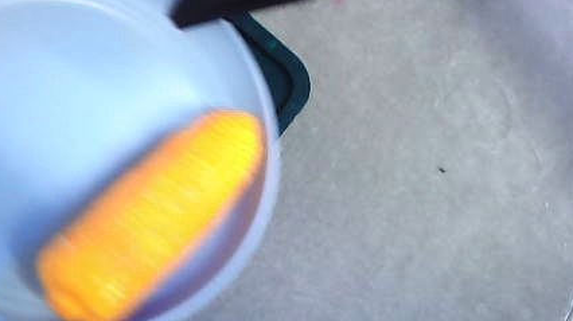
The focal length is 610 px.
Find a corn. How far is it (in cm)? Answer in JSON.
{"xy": [104, 265], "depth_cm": 26.9}
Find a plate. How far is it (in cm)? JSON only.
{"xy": [8, 67], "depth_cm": 31.5}
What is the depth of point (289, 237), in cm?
35.8
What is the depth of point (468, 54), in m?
0.434
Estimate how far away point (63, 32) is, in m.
0.325
